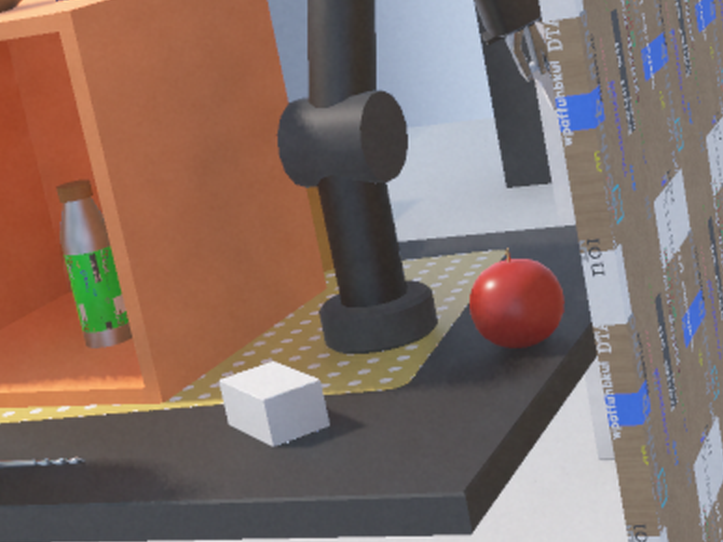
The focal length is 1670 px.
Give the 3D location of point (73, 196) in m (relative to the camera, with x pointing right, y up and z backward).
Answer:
(-0.253, 0.065, -1.473)

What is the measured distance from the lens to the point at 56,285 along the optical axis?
172.2 cm

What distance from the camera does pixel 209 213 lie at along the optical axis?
1.43m

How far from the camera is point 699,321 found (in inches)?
44.71

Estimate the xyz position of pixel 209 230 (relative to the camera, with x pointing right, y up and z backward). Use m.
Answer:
(-0.129, 0.035, -1.427)

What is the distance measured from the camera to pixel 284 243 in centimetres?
153.7

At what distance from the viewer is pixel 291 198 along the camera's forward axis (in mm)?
1554

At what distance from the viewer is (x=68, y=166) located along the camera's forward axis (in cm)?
169.1

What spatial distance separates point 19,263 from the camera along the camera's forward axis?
65.82 inches

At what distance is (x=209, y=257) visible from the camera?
142.4 centimetres

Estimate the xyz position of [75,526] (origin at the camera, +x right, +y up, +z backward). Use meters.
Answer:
(-0.199, -0.178, -1.167)

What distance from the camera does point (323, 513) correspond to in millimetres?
1088
